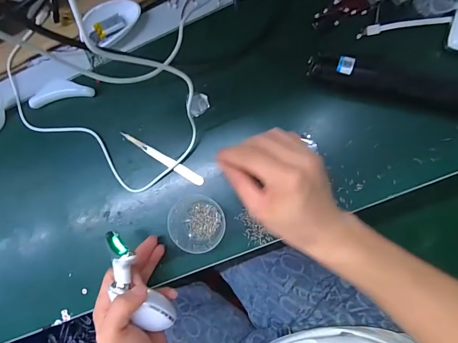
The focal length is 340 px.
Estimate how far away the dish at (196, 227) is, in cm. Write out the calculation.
Opposite edges: (196, 194), (196, 254)
True size across the line of sight ≈ 7.4 cm
Size in the image = 254 - 194 = 60 px
Distance = focal length * true size / size in the image = 340 * 7.4 / 60 = 41.9 cm
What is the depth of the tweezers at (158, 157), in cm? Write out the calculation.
Opposite edges: (122, 132), (203, 183)
True size across the line of sight ≈ 12.4 cm
Size in the image = sqrt((203 - 122)^2 + (183 - 132)^2) = 96 px
Distance = focal length * true size / size in the image = 340 * 12.4 / 96 = 43.9 cm
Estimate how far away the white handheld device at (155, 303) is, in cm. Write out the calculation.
Opposite edges: (106, 236), (173, 324)
True size across the line of sight ≈ 12.0 cm
Size in the image = sqrt((173 - 106)^2 + (324 - 236)^2) = 111 px
Distance = focal length * true size / size in the image = 340 * 12.0 / 111 = 36.8 cm
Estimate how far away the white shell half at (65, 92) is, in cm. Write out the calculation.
Opposite edges: (27, 103), (94, 89)
True size across the line of sight ≈ 9.1 cm
Size in the image = sqrt((94 - 27)^2 + (103 - 89)^2) = 68 px
Distance = focal length * true size / size in the image = 340 * 9.1 / 68 = 45.5 cm
